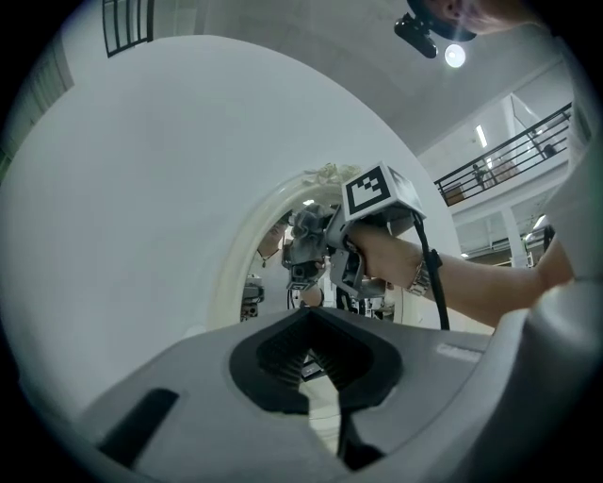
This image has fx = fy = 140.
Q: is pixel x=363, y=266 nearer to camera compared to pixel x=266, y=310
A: Yes.
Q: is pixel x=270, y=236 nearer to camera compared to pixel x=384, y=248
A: No.
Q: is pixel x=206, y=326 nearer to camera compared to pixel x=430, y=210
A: Yes.
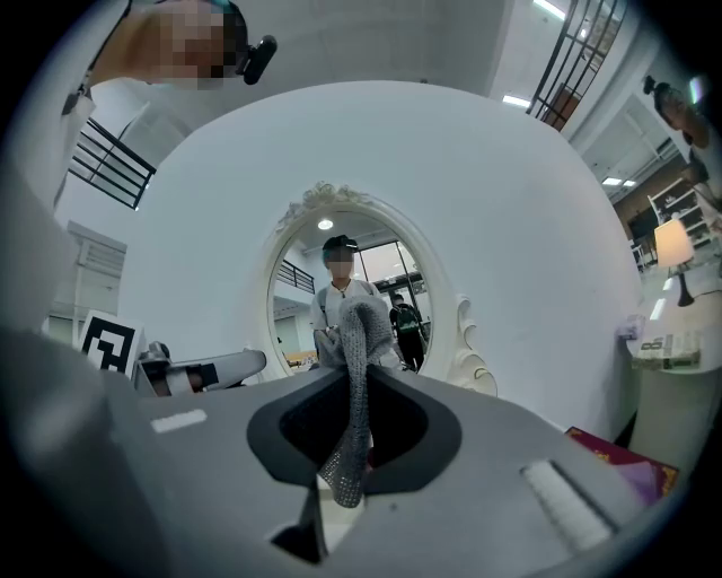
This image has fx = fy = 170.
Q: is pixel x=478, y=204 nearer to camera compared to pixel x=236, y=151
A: Yes.
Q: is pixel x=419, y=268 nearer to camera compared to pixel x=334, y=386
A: No.
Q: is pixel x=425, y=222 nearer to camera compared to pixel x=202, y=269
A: Yes.
